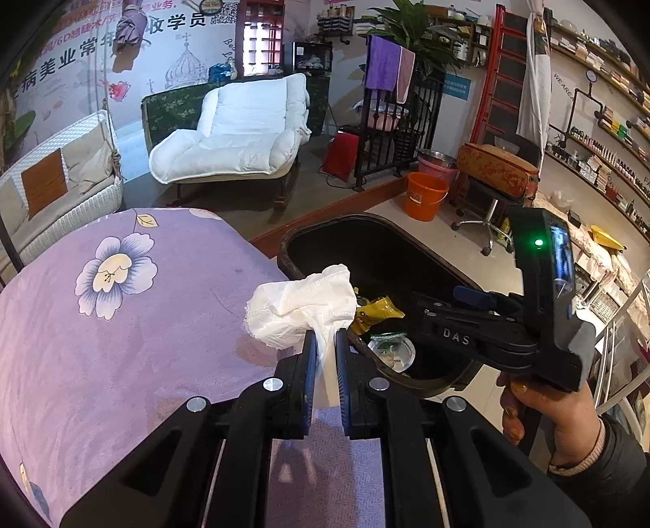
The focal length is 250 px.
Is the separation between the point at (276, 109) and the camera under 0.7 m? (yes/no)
No
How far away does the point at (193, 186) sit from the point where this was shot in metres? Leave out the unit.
1.40
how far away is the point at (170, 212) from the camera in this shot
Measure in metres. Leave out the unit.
0.31
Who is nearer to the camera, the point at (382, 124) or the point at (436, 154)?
point at (382, 124)
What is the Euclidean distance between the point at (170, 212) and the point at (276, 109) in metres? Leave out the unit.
1.49
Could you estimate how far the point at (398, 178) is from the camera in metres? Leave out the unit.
1.74
